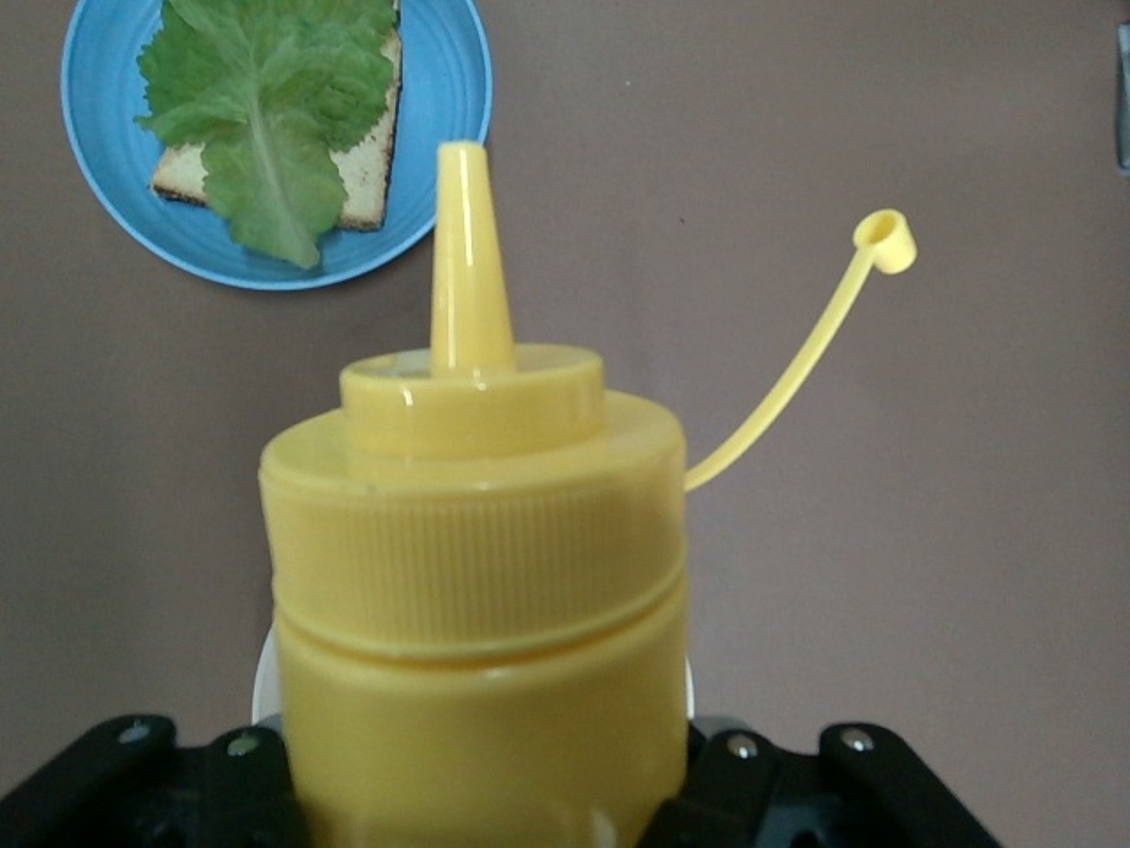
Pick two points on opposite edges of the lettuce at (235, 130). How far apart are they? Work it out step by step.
Physical size: about 9.7 cm
Edge pixels: (145, 128), (362, 134)
Size in pixels = sqrt((362 - 145)^2 + (134 - 128)^2) = 217 px
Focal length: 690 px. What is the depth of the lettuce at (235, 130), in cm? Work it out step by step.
Distance = focal length * physical size / size in pixels = 690 * 9.7 / 217 = 30.8 cm
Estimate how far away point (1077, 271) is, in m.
0.364
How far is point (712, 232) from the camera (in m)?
0.353
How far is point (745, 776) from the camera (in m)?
0.102
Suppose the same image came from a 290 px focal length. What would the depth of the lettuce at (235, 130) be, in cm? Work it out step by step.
Distance = focal length * physical size / size in pixels = 290 * 9.7 / 217 = 13.0 cm
